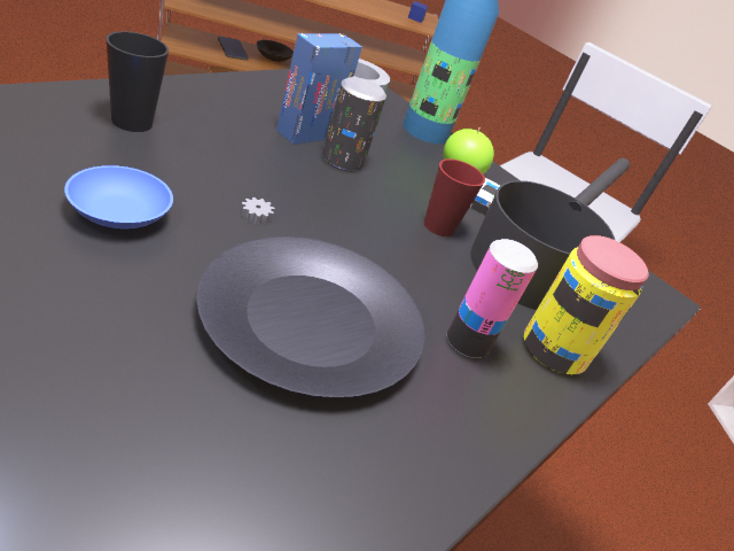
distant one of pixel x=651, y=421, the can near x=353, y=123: pixel x=651, y=421
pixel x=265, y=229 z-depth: 78.4 centimeters
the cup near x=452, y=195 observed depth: 84.1 centimeters
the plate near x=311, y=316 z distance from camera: 68.1 centimeters
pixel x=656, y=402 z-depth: 204.4 centimeters
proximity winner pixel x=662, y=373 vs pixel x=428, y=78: pixel x=428, y=78
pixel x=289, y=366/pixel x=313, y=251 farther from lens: pixel x=313, y=251
